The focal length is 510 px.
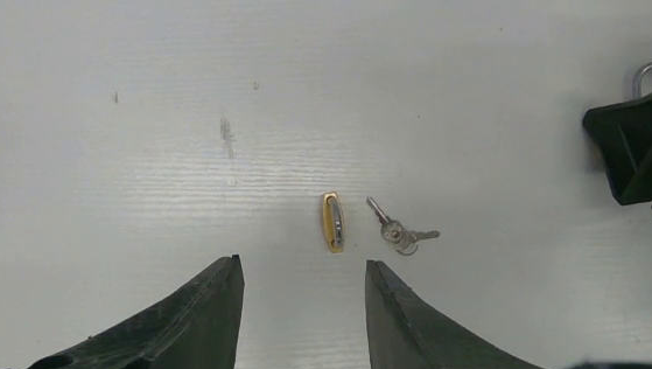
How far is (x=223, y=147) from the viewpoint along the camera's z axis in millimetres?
334

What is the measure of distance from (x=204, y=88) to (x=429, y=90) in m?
0.150

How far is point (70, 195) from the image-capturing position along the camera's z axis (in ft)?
1.067

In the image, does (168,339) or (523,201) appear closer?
(168,339)

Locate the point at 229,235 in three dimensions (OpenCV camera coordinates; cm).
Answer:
(-6.4, 3.4, 33.2)

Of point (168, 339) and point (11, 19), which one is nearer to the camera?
point (168, 339)

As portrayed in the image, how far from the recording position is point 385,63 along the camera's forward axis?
344 mm

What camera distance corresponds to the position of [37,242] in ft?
1.057

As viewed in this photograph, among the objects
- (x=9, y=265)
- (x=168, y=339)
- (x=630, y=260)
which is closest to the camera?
(x=168, y=339)

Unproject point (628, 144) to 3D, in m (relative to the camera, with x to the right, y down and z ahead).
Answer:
(0.183, -0.024, 0.308)

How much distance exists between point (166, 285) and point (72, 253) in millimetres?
63

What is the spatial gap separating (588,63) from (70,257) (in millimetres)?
373

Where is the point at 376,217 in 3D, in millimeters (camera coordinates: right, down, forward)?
(33, 23, 339)

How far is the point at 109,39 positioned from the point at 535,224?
31.1 cm

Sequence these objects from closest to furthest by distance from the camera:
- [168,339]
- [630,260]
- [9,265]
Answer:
[168,339]
[9,265]
[630,260]

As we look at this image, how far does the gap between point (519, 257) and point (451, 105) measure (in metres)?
0.114

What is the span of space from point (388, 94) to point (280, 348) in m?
0.184

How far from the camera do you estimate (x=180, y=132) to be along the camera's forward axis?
332 millimetres

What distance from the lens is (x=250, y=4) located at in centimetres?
34.0

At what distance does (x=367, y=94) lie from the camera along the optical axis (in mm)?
343

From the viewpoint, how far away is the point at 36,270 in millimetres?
321

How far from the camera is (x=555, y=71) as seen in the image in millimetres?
353

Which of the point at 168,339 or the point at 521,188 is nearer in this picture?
the point at 168,339
